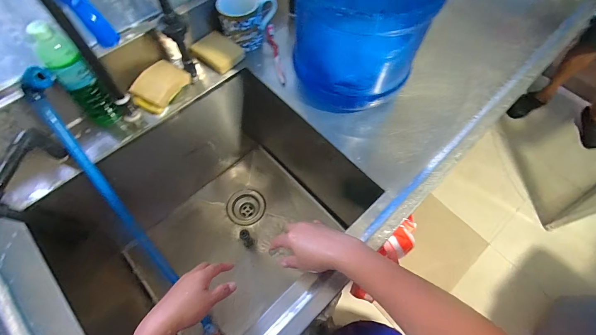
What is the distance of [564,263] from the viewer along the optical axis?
131.0 cm

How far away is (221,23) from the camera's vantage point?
654mm

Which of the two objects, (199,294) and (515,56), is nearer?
(199,294)

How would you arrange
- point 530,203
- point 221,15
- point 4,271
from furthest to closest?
point 530,203, point 221,15, point 4,271

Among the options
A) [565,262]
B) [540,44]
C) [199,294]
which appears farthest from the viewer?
[565,262]

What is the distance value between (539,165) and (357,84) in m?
1.555

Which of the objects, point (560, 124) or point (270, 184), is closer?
point (270, 184)

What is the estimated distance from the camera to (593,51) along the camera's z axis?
1.400 metres

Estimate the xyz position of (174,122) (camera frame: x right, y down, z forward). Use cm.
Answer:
(-32.6, -12.0, 78.0)

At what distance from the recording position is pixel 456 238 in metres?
1.492

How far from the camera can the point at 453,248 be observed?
1.503 metres

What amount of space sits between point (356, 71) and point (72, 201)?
63.5 cm

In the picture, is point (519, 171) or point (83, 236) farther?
point (519, 171)

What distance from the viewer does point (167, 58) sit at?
67.2cm

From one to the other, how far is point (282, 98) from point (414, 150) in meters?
0.303

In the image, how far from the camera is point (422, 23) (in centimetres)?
50.6

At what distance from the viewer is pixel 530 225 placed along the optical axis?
1442 mm

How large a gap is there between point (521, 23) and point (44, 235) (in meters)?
1.282

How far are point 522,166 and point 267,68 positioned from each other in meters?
1.603

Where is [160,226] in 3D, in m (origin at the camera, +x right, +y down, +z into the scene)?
(-0.394, 0.170, 0.845)

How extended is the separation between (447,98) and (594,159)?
1484 mm

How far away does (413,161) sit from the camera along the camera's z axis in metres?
0.596

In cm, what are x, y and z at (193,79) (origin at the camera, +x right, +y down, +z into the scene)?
(-23.3, -19.5, 65.7)
